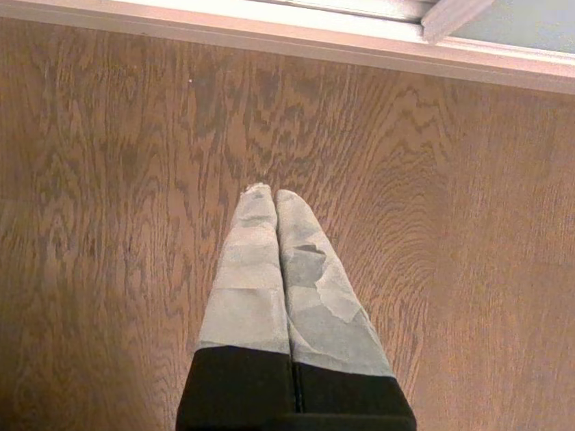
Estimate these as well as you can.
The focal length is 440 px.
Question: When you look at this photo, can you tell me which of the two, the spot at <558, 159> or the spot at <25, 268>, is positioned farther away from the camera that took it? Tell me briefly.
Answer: The spot at <558, 159>.

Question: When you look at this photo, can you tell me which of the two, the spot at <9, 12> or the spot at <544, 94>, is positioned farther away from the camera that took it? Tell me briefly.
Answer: The spot at <544, 94>.

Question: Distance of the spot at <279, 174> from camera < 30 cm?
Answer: no

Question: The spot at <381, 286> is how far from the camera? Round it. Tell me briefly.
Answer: The camera is 58 cm from the spot at <381, 286>.

